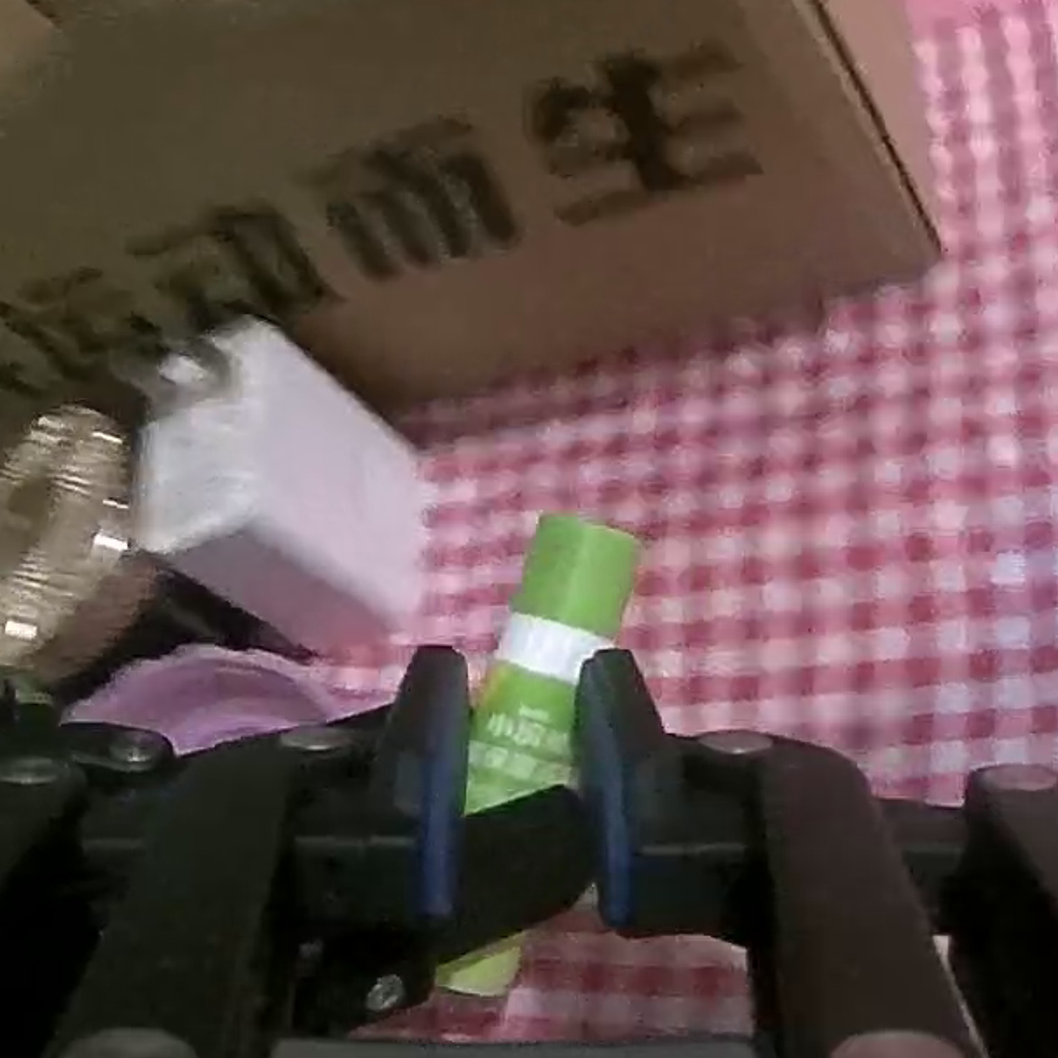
camera range to the white charger (centimetres):
21.1
the white charger est. width (centimetres):
5.6
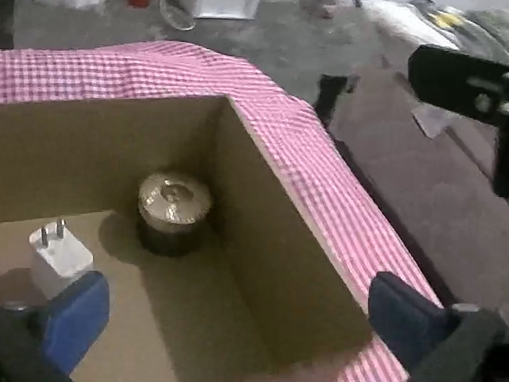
camera range to the cardboard box at x=259, y=300 (centimetres):
36.1
the gold lid at x=174, y=201 est. width (centimetres):
5.6
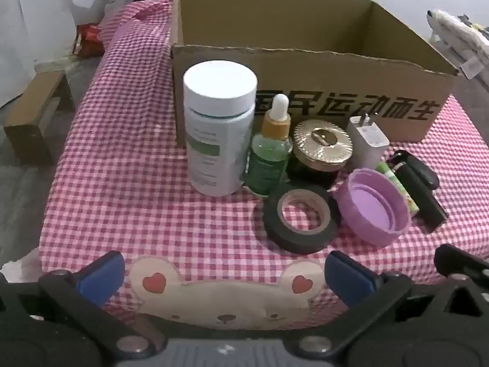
camera range to the green dropper bottle (centimetres):
23.2
the white jar est. width (centimetres):
4.7
